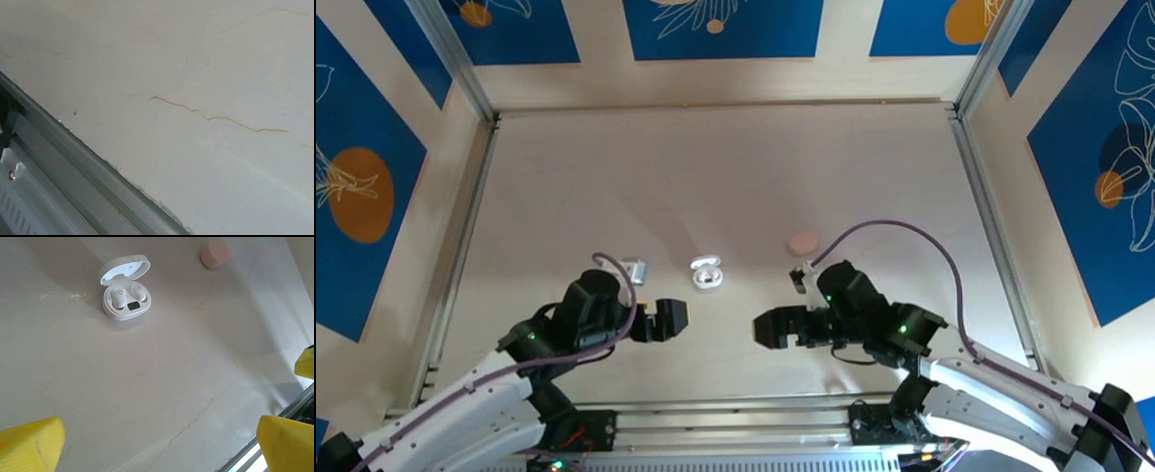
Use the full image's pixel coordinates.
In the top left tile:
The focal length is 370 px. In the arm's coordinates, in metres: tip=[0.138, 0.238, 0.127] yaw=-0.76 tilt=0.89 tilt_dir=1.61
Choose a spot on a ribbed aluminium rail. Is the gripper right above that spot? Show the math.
Ribbed aluminium rail: at (66, 187)
Where the gripper would land: (310, 152)
Gap right in the image ≈ -0.203 m
Gap up in the image ≈ -0.048 m
Image right, in the arm's axes = (cos(yaw), sin(yaw)) = (cos(-0.76), sin(-0.76)) = (0.725, -0.689)
Image up, in the arm's axes = (-sin(yaw), cos(yaw)) = (0.689, 0.725)
Move = gap right × image right + gap up × image up = -0.203 × (0.725, -0.689) + (-0.048) × (0.689, 0.725) = (-0.180, 0.105) m
Target = tip + move = (0.138, 0.238) + (-0.180, 0.105) = (-0.042, 0.343) m
Length of the move = √((-0.180)² + 0.105²) = 0.208 m
Lined up (within 0.02 m)? 0.208 ≥ 0.02, so no
